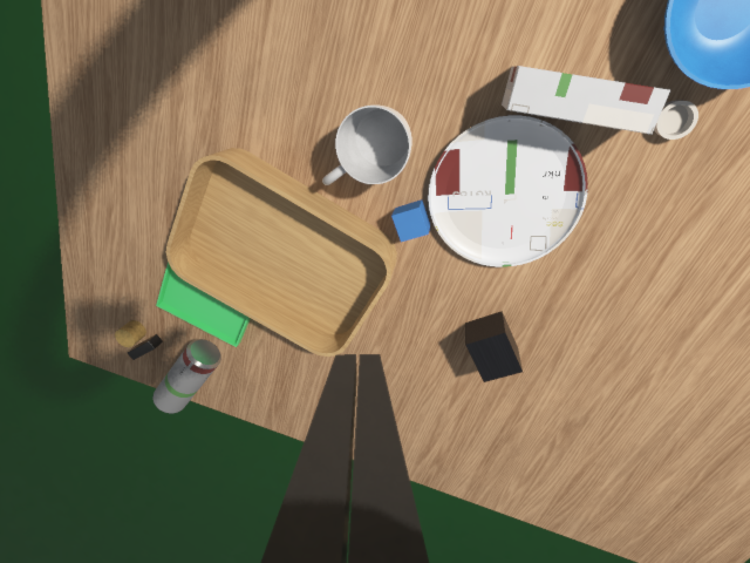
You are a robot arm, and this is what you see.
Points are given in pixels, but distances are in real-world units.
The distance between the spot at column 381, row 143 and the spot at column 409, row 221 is 92 millimeters.
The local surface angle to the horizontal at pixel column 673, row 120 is 0°.
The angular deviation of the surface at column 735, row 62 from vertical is 41°.
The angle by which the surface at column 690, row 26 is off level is 9°.
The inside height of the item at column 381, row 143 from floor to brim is 59 millimeters.
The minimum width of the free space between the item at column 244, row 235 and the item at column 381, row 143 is 29 millimeters.
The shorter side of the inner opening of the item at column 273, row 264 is 169 millimeters.
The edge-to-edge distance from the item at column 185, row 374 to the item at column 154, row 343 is 38 millimeters.
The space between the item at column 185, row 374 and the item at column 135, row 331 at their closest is 65 millimeters.
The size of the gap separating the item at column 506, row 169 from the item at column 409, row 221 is 6 millimeters.
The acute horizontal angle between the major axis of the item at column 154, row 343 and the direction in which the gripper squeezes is 31°.
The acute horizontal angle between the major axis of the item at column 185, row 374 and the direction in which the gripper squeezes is 51°.
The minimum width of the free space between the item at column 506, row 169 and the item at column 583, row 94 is 6 millimeters.
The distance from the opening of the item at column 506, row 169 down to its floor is 11 millimeters.
